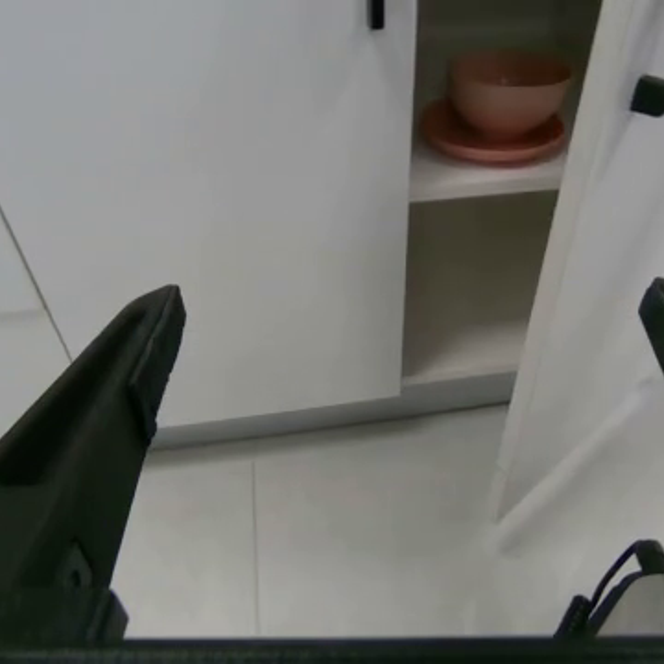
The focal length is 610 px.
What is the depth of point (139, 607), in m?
0.703
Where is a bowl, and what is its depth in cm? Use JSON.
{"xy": [484, 98], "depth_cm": 65.4}
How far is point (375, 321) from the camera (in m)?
0.712
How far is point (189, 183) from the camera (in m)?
0.560
